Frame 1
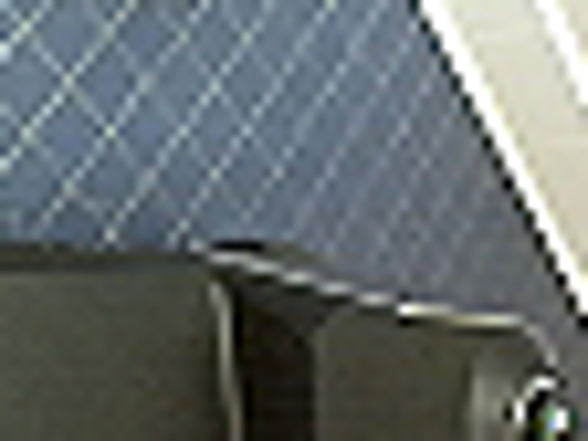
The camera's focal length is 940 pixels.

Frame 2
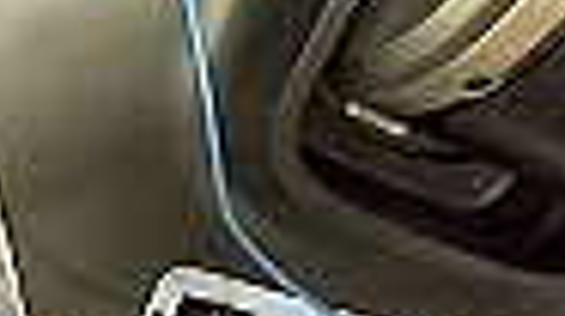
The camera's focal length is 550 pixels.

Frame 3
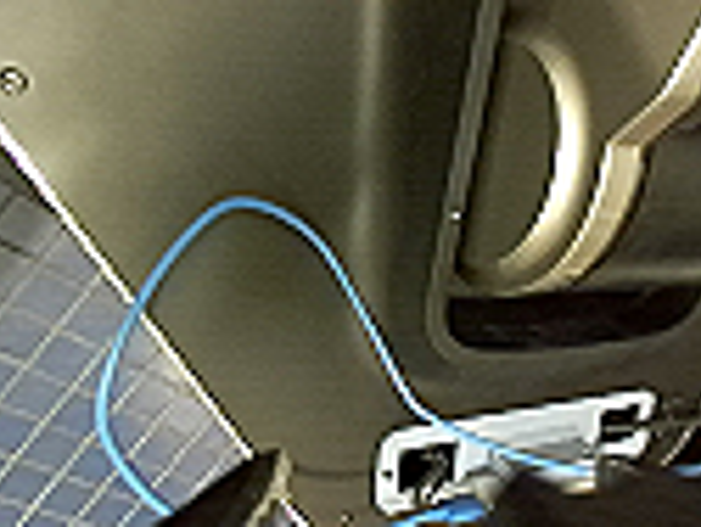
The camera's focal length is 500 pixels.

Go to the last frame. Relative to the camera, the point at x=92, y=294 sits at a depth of 55.0 cm.
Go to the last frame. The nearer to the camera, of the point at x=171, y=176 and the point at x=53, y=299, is the point at x=171, y=176.
